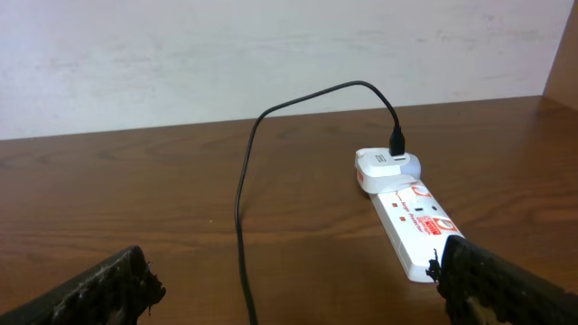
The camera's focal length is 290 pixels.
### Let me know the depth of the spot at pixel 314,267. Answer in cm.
28.7 cm

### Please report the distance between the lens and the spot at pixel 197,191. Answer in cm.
40.9 cm

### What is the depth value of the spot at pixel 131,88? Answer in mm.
580 mm

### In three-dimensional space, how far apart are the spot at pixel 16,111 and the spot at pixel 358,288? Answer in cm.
73.1 cm

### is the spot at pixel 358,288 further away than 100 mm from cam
yes

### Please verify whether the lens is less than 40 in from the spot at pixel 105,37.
yes

